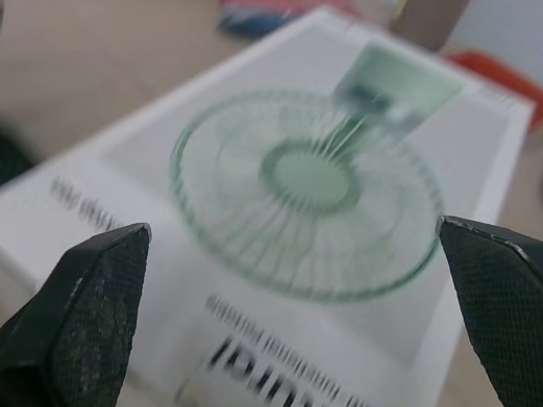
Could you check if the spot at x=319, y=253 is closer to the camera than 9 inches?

Yes.

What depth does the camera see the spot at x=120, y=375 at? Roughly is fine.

3 inches.

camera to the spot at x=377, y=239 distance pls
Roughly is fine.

6 inches.

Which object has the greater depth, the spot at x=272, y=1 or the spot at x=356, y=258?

The spot at x=272, y=1.

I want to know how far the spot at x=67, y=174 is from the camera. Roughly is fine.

6 inches.

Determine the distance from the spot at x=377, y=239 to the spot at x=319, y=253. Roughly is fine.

1 inch.

